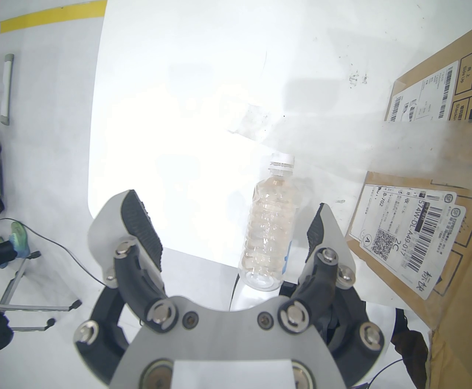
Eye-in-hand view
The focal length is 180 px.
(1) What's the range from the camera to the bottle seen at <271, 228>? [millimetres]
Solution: 220 mm
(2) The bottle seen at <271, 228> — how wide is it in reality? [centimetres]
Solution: 6.0 cm
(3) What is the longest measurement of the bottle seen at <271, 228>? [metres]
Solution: 0.179 m
